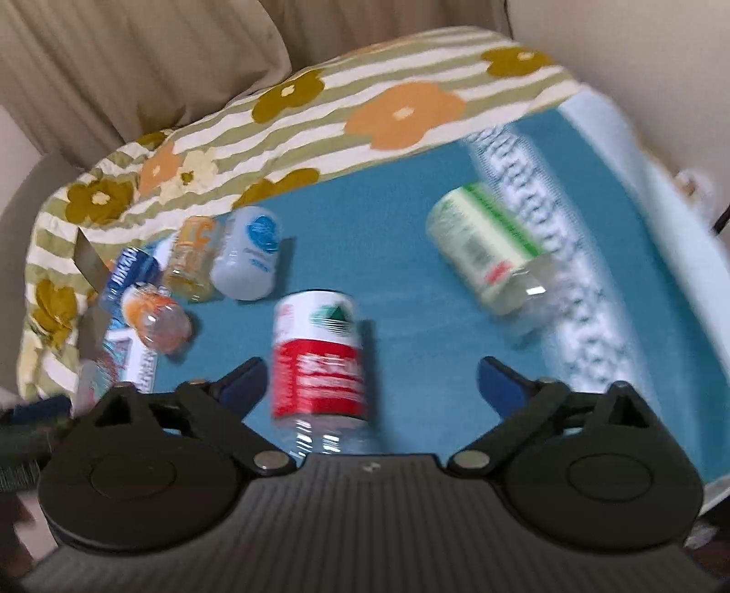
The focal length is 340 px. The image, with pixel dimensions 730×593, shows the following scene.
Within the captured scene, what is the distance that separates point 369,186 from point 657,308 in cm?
30.4

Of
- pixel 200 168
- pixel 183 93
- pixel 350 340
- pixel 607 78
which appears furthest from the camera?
pixel 183 93

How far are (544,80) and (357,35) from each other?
83.4cm

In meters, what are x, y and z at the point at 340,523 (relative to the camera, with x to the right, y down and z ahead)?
(-0.004, 0.036, 0.041)

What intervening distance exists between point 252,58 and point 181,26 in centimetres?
33.2

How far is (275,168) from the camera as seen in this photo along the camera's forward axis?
0.770 metres

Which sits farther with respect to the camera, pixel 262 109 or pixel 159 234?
pixel 262 109

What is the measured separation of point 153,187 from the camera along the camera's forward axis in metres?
0.993

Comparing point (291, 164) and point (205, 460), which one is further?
point (291, 164)

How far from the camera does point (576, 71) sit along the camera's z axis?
751mm

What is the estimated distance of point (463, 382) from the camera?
224 millimetres

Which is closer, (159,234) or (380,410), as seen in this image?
(380,410)

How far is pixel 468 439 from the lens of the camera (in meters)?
0.202

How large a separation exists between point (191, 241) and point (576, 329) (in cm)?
36.1

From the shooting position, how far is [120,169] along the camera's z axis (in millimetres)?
1108

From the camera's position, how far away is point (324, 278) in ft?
1.014

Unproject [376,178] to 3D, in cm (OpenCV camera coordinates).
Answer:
(0.8, -11.2, 36.3)

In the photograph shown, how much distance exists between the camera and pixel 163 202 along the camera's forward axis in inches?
34.35

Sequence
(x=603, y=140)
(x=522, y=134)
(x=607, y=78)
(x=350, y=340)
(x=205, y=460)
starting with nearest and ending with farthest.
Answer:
(x=205, y=460)
(x=350, y=340)
(x=603, y=140)
(x=522, y=134)
(x=607, y=78)

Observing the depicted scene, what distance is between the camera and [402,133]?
0.689 meters

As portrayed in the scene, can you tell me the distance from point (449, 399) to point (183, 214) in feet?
2.769

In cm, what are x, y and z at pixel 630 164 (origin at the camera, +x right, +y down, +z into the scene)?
(24.3, -10.8, 23.3)

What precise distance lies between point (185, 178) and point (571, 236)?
104.9 centimetres
